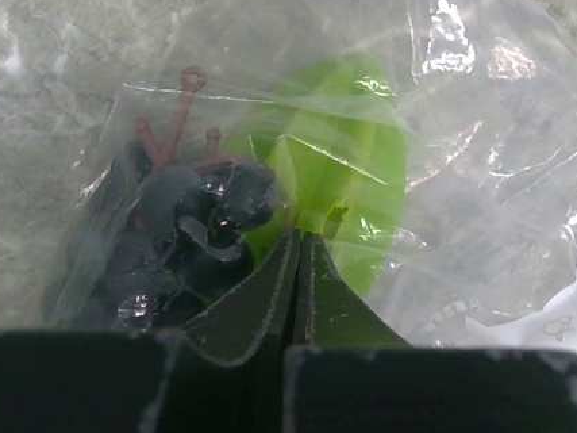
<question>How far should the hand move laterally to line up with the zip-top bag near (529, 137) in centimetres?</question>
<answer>About 10.3 cm to the right, I think.</answer>
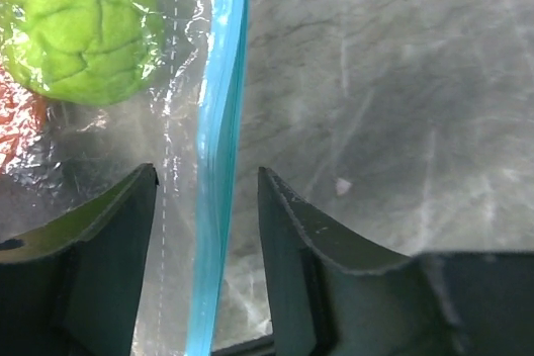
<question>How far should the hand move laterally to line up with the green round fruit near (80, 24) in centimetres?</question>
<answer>About 4.7 cm to the left, I think.</answer>
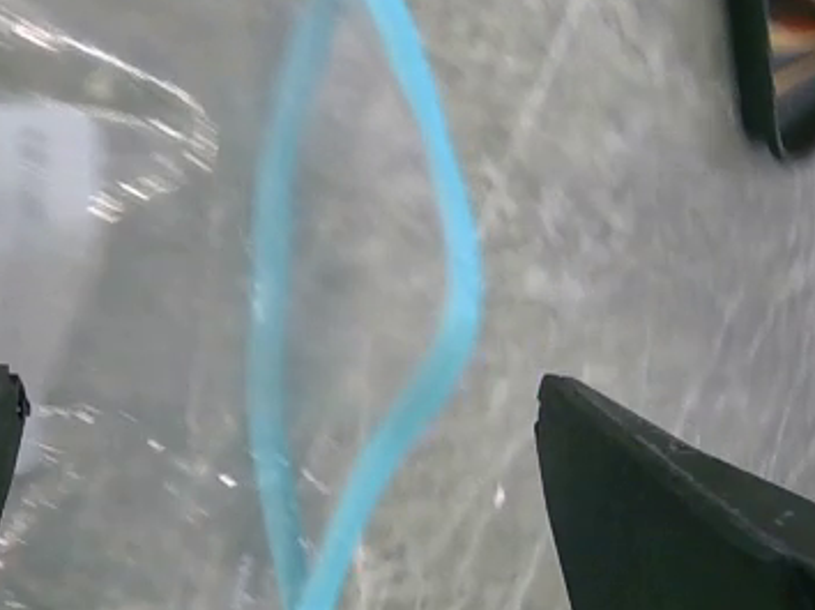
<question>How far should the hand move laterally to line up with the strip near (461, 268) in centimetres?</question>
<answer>About 6.7 cm to the right, I think.</answer>
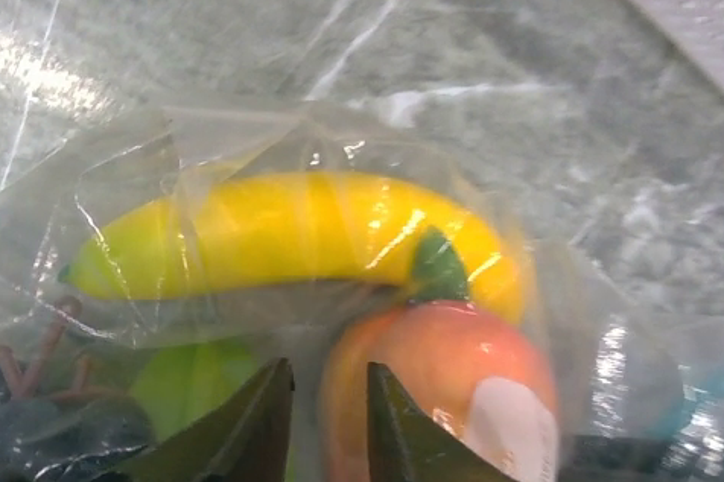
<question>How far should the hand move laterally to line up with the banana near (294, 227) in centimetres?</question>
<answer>About 1.1 cm to the left, I think.</answer>
